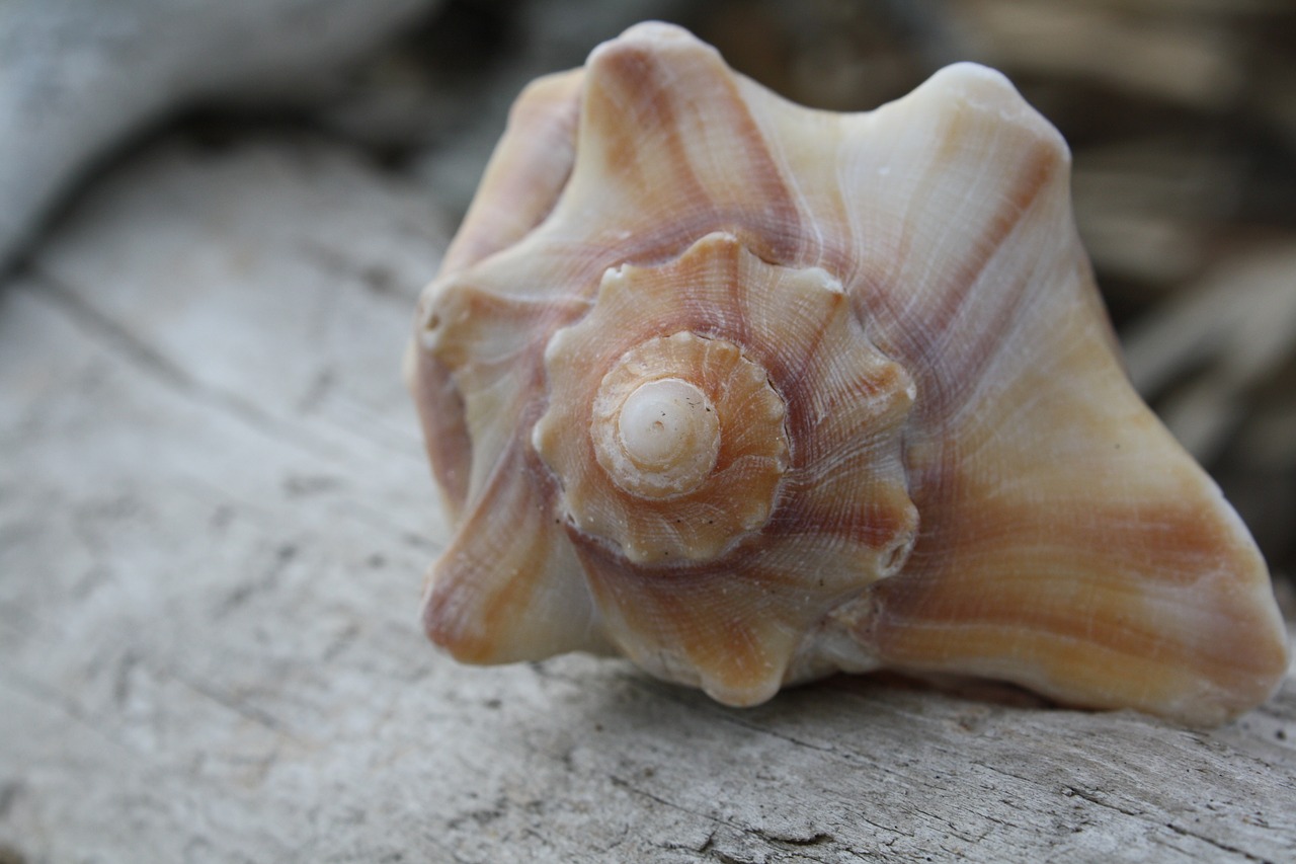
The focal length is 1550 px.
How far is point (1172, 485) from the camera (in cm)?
15.4
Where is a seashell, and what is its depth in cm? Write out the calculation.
Location: (813, 406)
Edge pixels: (450, 250), (1280, 620)
Size in the image = sqrt((1280 - 450)^2 + (620 - 250)^2) = 909 px
True size: about 9.0 cm
Distance from the camera = focal length * true size / size in the image = 1550 * 9.0 / 909 = 15.3 cm
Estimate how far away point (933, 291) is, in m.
0.149
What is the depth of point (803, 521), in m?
0.144
